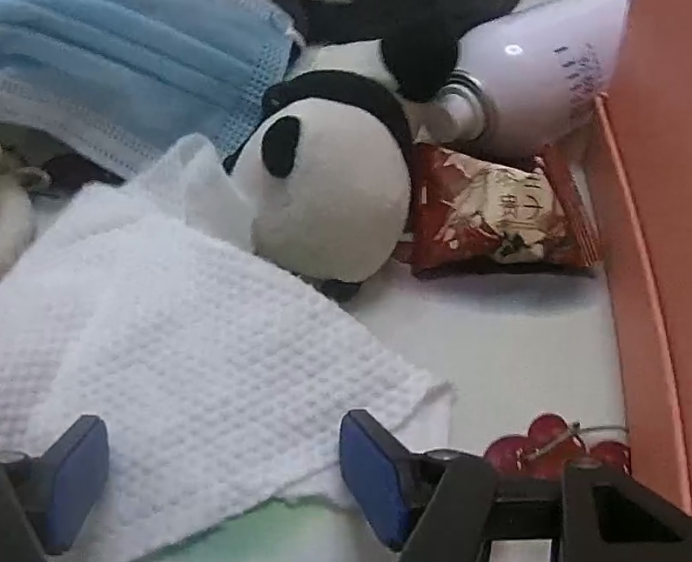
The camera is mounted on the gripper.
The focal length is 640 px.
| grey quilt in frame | No |
| the small panda plush observed depth | 0.18 m |
| estimated 3D distance, pixel <272, 452> to pixel <104, 362> | 0.05 m |
| snack packet (x, y) | <500, 225> |
| pixel <285, 76> to pixel <143, 57> straight line | 0.06 m |
| white spray bottle pixel | <536, 76> |
